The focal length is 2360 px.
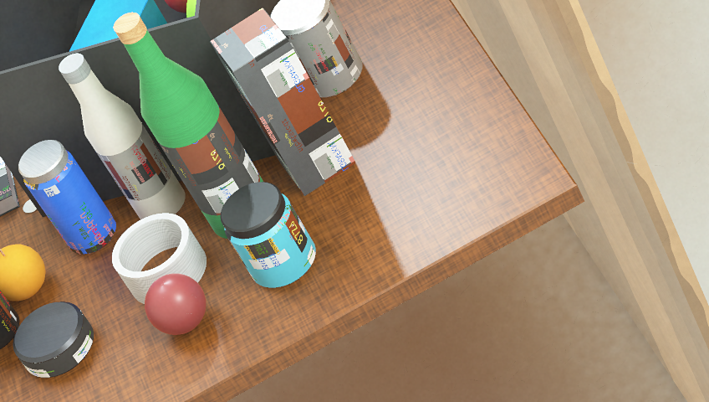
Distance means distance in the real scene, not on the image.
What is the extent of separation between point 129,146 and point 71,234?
134 millimetres

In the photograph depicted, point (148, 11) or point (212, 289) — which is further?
point (148, 11)

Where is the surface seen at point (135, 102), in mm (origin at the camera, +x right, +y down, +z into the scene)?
(-245, -110, 2631)

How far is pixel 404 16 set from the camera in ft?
9.07

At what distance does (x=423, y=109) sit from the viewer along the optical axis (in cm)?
264.1

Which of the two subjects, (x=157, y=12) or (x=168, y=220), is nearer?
(x=168, y=220)

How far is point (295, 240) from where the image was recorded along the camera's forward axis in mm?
2501

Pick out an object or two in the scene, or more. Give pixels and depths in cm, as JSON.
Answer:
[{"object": "bottle", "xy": [123, 143], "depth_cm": 259.8}, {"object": "can", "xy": [319, 43], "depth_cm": 265.7}]

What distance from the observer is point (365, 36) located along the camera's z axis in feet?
9.08

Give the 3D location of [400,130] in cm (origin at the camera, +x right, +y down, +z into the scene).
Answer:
(5.1, -7.9, 263.2)

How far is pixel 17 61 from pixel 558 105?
64.5cm

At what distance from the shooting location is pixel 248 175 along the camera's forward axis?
2577 mm

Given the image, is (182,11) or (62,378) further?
(182,11)

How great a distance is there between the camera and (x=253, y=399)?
11.856 feet

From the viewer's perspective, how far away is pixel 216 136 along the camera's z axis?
8.275 feet

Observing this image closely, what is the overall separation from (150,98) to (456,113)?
353 mm

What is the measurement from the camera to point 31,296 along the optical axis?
2663 millimetres

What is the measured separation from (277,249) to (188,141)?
0.15 m
